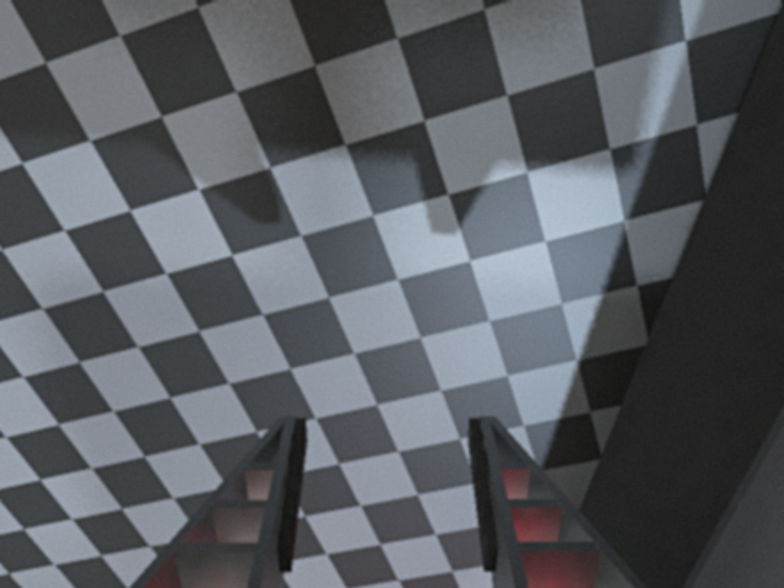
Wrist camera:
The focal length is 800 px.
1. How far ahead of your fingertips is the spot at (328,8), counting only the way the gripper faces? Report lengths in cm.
Approximately 3.4 cm.
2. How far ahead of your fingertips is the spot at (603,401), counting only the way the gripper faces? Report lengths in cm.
Approximately 3.2 cm.
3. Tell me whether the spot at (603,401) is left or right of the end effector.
Right.
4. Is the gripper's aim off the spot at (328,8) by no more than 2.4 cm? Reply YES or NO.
NO.
